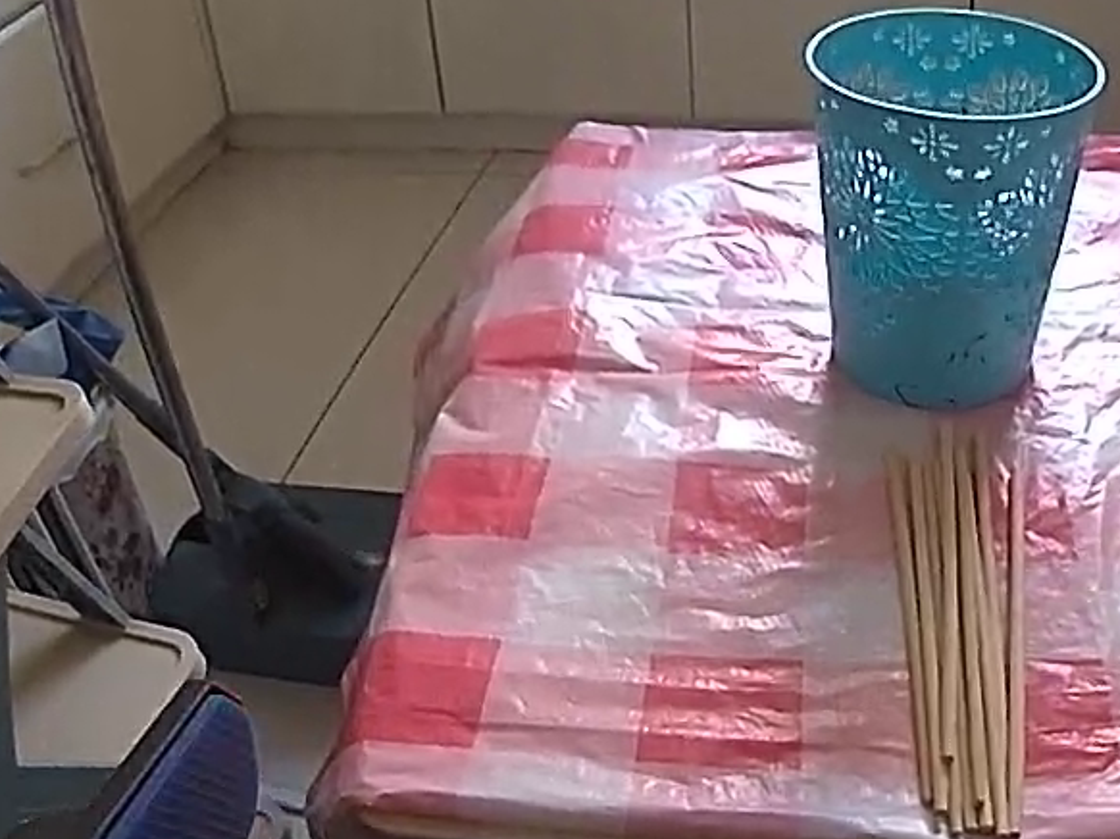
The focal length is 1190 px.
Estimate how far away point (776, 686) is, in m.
0.424
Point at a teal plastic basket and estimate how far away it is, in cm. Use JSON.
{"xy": [951, 120], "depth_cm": 46.0}
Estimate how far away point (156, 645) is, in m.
0.553
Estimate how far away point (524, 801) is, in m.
0.374
